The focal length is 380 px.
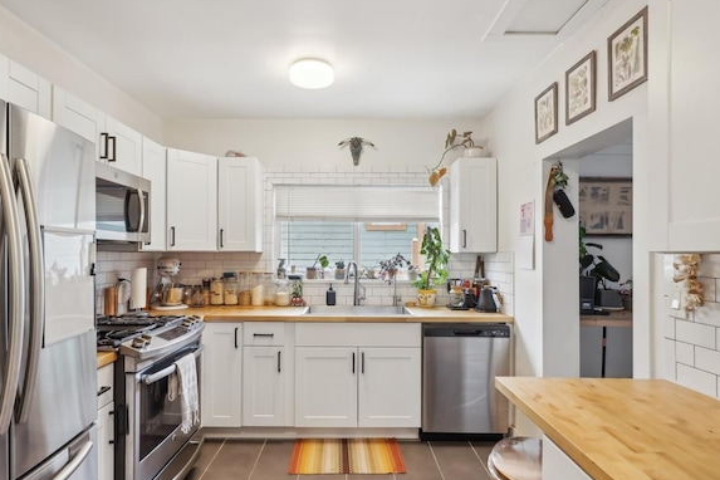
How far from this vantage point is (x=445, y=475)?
93.2 inches

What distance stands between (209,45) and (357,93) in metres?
1.09

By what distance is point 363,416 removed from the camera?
275 centimetres

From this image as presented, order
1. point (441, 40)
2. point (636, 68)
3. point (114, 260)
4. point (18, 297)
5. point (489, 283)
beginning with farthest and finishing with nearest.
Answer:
point (489, 283) > point (114, 260) > point (441, 40) > point (636, 68) > point (18, 297)

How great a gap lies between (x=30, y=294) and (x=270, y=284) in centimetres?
237

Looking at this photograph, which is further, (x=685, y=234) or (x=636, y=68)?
(x=636, y=68)

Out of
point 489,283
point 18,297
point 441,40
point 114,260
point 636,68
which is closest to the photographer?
point 18,297

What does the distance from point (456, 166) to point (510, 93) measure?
656 millimetres

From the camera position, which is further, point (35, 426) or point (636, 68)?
point (636, 68)

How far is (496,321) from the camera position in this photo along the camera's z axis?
9.09 feet

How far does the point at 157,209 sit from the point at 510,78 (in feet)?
8.77

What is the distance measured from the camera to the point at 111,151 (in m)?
2.21

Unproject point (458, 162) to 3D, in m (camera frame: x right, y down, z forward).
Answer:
(0.81, -0.64, 3.21)

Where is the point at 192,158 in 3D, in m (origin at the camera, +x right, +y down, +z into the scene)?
(-1.34, -0.65, 3.01)

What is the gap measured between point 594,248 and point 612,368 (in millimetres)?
934

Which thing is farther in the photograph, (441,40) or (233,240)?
(233,240)

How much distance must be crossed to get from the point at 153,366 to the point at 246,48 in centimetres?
185

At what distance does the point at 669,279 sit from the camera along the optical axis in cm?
150

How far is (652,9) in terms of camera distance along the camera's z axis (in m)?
1.26

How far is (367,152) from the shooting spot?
3.48 metres

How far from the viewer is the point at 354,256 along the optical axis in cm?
354

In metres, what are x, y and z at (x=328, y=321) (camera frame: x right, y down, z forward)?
(-0.23, 0.59, 2.75)

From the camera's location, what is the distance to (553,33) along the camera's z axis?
212cm
